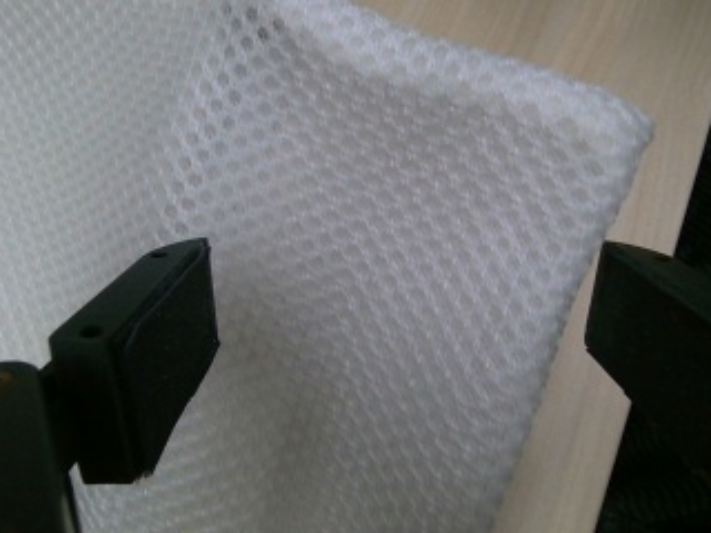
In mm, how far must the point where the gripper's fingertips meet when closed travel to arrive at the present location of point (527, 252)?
39

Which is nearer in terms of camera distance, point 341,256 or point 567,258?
point 567,258

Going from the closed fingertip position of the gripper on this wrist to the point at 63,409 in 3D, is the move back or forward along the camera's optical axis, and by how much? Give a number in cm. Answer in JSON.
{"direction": "back", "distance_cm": 4.1}

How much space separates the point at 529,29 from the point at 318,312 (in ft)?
0.422

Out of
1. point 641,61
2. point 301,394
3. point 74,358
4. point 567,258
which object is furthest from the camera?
point 641,61

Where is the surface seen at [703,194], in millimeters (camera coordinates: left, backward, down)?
(-129, -174, -27)

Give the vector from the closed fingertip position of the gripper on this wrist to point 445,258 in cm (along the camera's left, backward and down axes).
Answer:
(-1.3, -3.0, -0.4)

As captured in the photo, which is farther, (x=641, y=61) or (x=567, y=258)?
(x=641, y=61)

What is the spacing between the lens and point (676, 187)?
156 mm

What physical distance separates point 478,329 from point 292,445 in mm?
65

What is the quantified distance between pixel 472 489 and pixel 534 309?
0.050m

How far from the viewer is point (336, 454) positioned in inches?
5.51

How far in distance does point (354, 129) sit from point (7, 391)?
0.353 feet

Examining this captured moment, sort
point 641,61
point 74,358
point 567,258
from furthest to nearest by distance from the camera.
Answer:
1. point 641,61
2. point 567,258
3. point 74,358

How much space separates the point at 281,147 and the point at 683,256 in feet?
0.497

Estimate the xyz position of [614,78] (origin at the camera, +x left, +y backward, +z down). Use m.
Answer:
(-0.092, -0.167, -0.067)

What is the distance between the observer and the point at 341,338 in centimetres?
14.5

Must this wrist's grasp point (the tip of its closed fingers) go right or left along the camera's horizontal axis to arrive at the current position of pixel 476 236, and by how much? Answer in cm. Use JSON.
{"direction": "right", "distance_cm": 2.2}

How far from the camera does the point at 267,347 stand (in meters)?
0.147

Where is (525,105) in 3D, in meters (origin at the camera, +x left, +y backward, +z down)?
(-0.043, -0.121, -0.041)

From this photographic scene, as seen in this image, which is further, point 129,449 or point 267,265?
point 267,265

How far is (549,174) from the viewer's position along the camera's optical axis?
0.123 meters

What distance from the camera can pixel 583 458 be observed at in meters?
0.137

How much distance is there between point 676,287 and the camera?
80 millimetres

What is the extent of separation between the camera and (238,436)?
0.145 metres

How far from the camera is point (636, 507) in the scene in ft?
0.494
